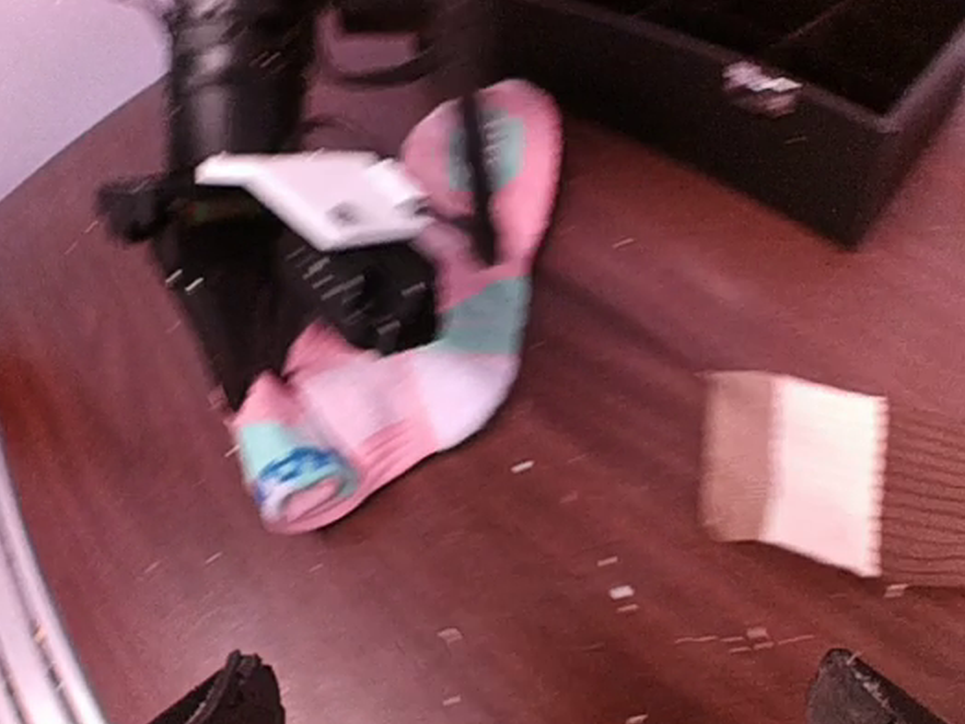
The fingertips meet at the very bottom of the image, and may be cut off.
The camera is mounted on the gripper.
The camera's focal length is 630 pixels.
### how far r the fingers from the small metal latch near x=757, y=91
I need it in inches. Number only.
10.2

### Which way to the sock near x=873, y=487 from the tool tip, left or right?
right

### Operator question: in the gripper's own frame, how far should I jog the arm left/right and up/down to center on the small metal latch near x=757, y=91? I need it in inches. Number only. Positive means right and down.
[3.9, -3.9]

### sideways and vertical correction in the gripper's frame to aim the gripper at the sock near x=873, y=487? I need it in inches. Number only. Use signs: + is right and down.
[5.0, 1.6]

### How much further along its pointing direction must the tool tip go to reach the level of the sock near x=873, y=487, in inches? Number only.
4.4

